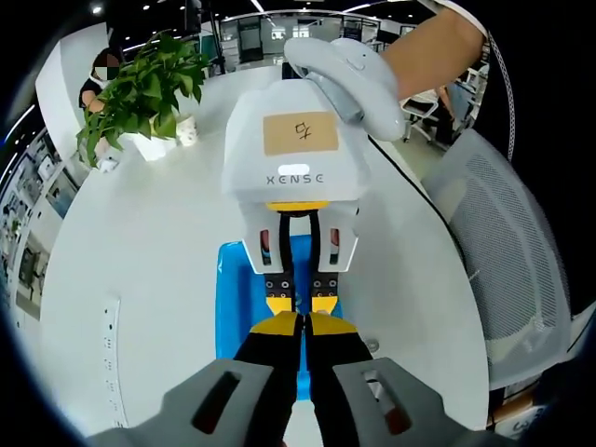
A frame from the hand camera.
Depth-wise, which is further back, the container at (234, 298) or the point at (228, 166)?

The container at (234, 298), it's more distant.

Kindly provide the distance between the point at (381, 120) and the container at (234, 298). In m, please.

0.220 metres

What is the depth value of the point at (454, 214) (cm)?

Looks like 29.4 centimetres.

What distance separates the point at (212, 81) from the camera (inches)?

38.3 inches from the camera.

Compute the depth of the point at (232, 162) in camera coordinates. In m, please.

It's 0.067 metres away.

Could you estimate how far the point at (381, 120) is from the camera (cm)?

Around 6.3 centimetres.

